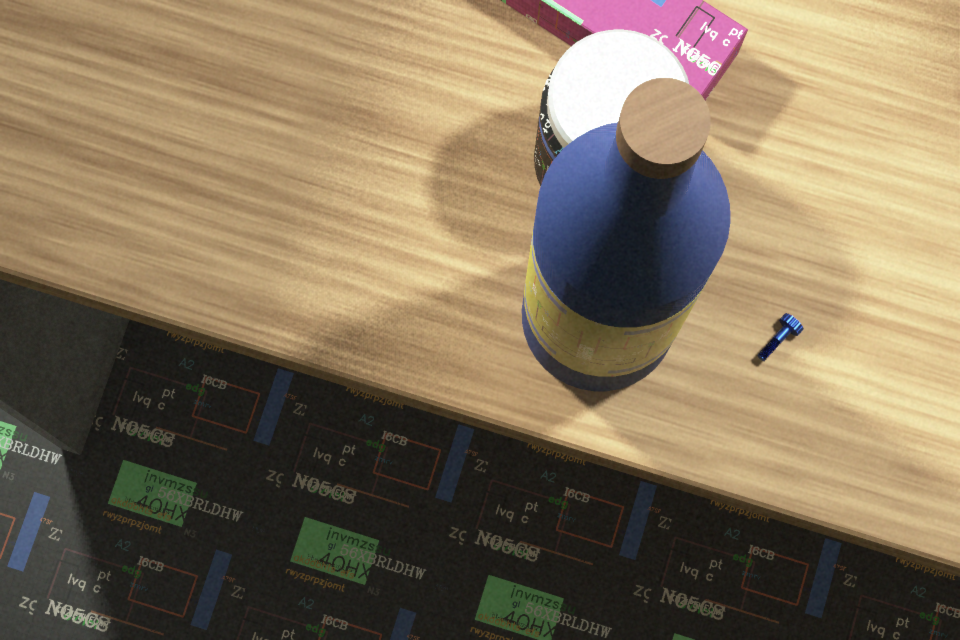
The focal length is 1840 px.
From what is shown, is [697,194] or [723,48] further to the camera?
[723,48]

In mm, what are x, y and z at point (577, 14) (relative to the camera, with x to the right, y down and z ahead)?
(48, -149, 896)

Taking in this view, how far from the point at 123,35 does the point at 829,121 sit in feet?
1.175

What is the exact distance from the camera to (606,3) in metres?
0.897

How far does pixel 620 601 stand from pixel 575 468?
0.443 ft

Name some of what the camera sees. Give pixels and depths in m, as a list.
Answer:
- bottle (624, 240): 0.678 m

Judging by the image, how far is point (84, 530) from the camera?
1776mm

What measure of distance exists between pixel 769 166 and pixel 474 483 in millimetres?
916

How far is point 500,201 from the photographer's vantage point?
912 mm

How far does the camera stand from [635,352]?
31.56 inches

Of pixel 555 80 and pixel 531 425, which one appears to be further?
pixel 531 425

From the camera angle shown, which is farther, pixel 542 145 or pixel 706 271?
pixel 542 145

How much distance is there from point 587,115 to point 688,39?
0.105 metres

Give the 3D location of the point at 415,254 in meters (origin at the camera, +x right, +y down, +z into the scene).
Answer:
(-0.032, -0.032, 0.906)

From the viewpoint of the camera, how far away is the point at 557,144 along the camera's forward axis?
2.727 feet

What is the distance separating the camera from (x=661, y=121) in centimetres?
60.6

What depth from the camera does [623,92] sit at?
81.8cm

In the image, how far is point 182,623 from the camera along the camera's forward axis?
1.758m
